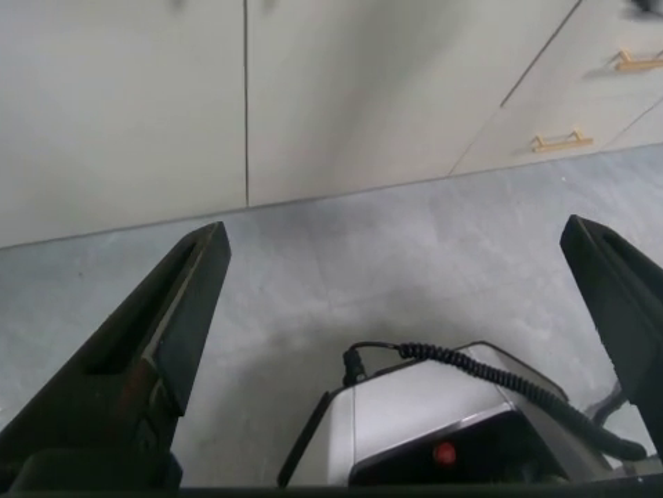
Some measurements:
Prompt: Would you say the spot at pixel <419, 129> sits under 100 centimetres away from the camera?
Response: yes

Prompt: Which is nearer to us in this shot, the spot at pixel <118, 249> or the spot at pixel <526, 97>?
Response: spot at pixel <526, 97>

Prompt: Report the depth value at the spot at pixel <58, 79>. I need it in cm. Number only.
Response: 41.1

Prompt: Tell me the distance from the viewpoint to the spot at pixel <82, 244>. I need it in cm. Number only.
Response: 76.9

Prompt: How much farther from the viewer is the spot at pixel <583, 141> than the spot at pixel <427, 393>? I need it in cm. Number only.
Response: 25.9

